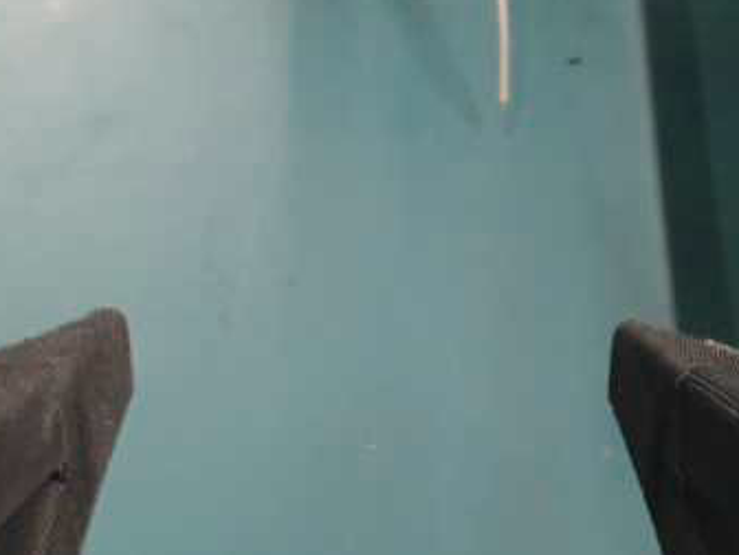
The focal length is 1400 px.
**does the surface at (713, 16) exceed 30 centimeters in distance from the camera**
Yes.

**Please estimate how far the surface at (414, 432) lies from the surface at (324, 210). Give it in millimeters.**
About 61 millimeters.

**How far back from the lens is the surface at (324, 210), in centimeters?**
About 32.4 centimeters.

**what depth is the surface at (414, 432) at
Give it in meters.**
About 0.293 meters.

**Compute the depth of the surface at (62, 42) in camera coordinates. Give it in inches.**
About 13.7 inches.

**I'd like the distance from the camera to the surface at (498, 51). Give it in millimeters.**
About 357 millimeters.

